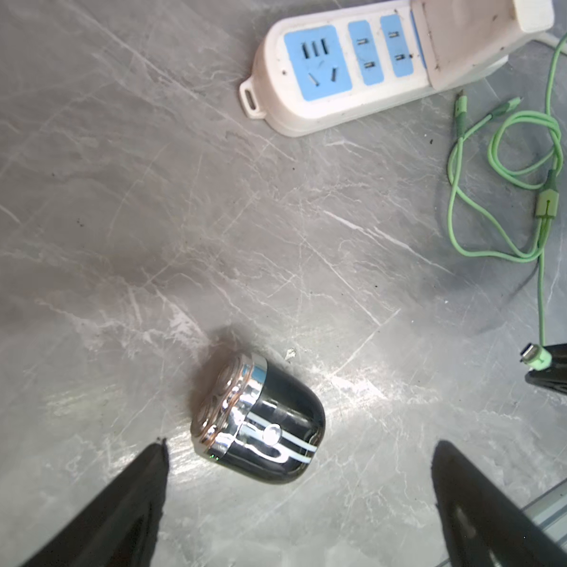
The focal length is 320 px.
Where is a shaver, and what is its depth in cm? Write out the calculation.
Pixel: (259, 419)
Edge pixels: (209, 393), (315, 453)
Size in pixels = √((315 − 209)² + (453 − 393)²) = 122 px
Physical size ≈ 6.9 cm
Distance = focal length × physical size / size in pixels = 320 × 6.9 / 122 = 18.1 cm
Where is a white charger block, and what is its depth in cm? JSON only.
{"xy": [338, 66], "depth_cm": 18.2}
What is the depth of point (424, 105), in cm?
24.1
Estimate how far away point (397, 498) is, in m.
0.245
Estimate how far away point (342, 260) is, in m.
0.219
